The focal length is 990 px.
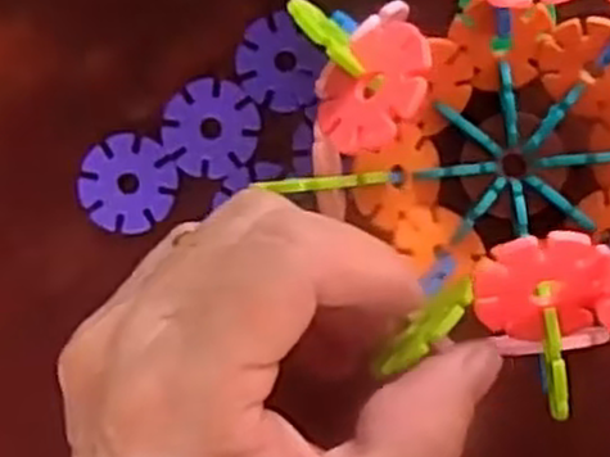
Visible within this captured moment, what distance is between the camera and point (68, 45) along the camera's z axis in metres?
0.33

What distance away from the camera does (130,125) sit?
12.94 inches

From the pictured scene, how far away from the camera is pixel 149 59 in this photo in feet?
1.07

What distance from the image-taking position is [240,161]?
0.33 meters

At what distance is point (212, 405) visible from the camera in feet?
0.63

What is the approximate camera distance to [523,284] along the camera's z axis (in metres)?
0.21

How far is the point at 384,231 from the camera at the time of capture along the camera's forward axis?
283 millimetres

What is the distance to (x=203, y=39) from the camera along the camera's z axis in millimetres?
325

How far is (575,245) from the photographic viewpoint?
0.673 ft

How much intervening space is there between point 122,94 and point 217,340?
0.520 ft

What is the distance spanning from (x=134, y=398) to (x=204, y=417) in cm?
1.4

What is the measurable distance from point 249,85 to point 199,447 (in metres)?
0.16

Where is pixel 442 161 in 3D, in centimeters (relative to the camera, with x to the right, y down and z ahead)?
(4.2, -2.0, 29.5)

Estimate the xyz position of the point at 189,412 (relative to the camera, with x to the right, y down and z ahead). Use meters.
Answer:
(-0.021, 0.034, 0.190)

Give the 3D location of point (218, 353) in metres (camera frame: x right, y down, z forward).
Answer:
(-0.016, 0.023, 0.190)

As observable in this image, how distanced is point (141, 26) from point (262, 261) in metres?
0.16

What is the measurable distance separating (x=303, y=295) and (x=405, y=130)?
0.356 feet
